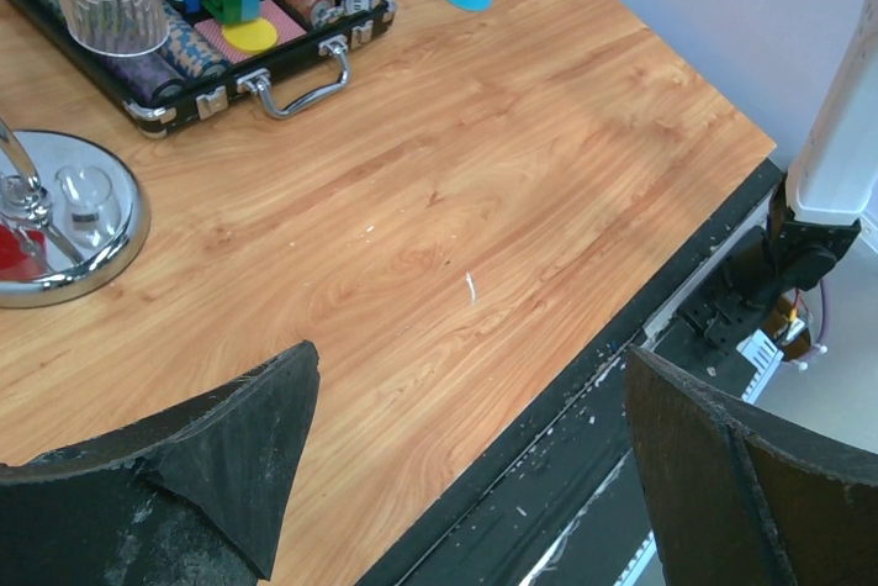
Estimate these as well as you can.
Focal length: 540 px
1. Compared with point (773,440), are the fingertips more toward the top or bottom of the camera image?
top
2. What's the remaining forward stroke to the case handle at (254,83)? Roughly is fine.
37 cm
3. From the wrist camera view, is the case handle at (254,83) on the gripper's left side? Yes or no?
yes
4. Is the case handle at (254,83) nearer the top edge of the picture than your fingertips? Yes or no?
yes
